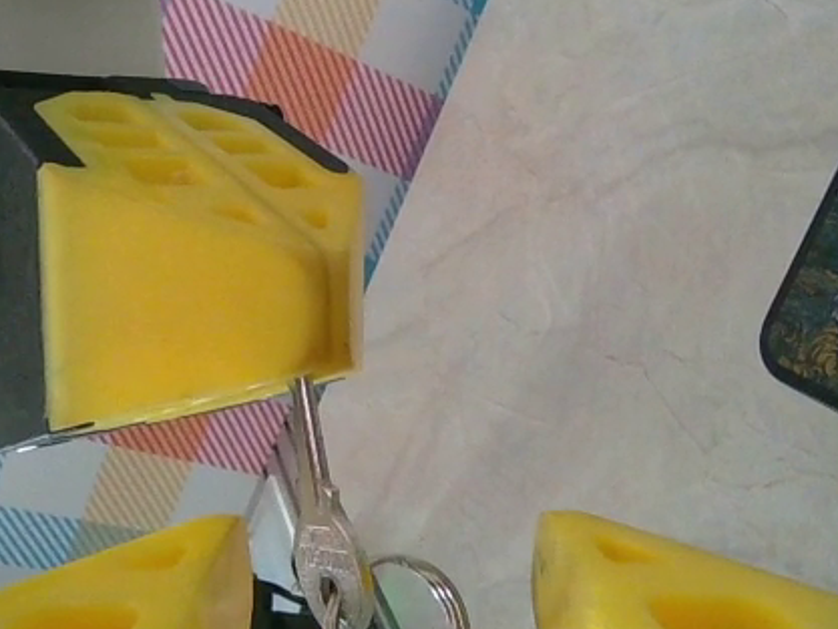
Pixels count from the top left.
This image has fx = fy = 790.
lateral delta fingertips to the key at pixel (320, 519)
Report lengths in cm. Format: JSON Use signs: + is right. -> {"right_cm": -0.9}
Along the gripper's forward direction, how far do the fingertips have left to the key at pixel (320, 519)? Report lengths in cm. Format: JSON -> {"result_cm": 0.9}
